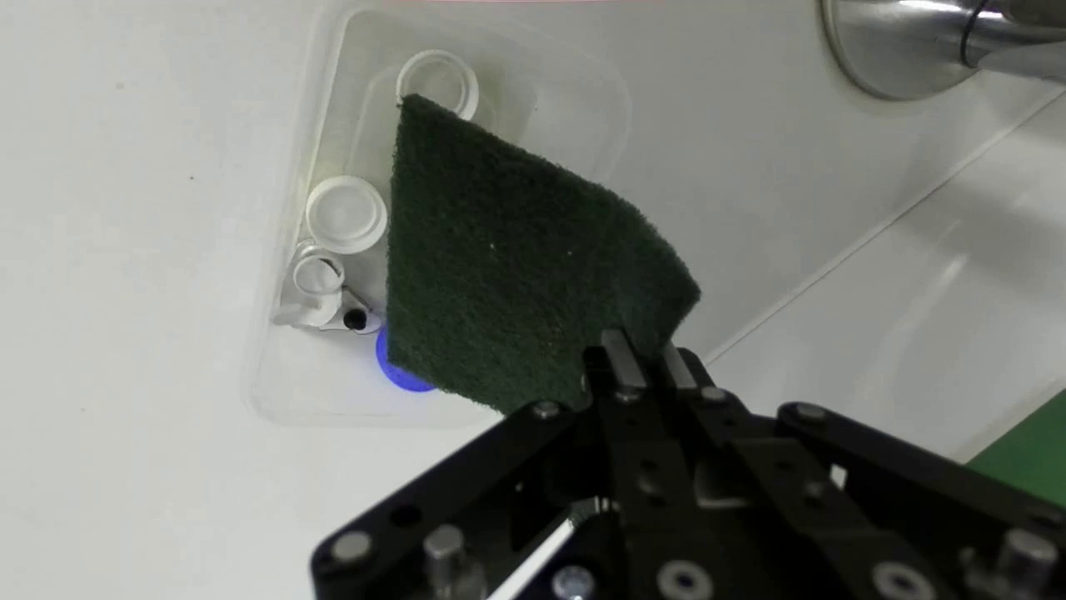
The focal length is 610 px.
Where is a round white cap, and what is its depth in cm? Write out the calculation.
Position in the image: (346, 205)
Edge pixels: (346, 177), (346, 253)
Size in the image = 253 − 177 = 76 px
Real size ≈ 3.2 cm
Depth = focal length × real size / size in the image = 610 × 3.2 / 76 = 25.7 cm
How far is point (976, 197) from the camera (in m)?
0.445
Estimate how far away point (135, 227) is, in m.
0.235
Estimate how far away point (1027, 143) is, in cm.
45.3
